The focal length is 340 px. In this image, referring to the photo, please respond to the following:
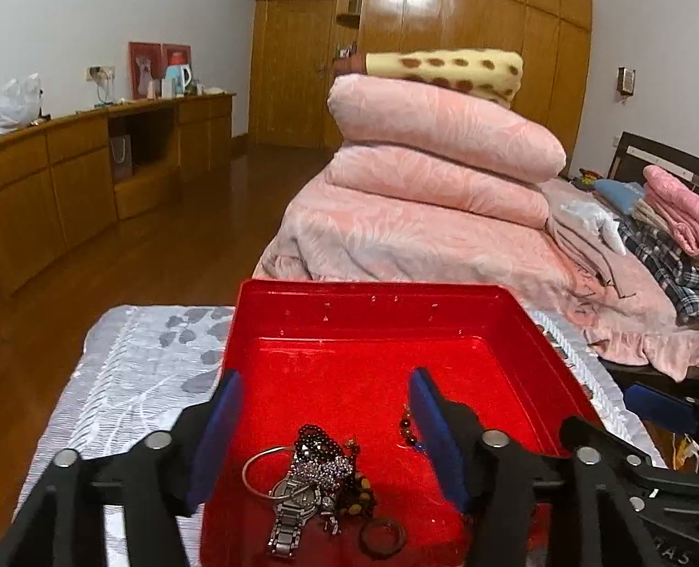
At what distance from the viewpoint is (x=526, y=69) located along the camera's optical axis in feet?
7.895

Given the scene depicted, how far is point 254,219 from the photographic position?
5.686 ft

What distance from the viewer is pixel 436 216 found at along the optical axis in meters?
0.804

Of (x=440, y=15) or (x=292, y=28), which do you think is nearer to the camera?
(x=440, y=15)

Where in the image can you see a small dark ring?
[382,538]

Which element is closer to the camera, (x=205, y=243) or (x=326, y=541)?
(x=326, y=541)

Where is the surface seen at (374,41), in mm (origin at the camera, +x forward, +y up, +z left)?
(2524, 2224, -266)

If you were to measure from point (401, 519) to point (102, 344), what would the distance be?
295 millimetres

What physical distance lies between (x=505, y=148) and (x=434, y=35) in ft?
8.458

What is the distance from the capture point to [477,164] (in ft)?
2.596

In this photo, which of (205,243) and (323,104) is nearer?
(205,243)

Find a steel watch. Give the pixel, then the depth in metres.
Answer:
[290,513], 0.164 metres

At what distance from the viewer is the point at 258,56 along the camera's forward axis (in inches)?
122.03

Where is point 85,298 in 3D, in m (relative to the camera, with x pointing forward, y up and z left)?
(0.986, -0.056, 0.987)

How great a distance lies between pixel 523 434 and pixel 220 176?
100.69 inches

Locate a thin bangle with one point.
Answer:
(260, 469)

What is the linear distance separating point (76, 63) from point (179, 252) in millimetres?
1388

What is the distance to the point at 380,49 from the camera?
8.415 feet

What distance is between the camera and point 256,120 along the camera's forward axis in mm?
3487

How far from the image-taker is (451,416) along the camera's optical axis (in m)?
0.089
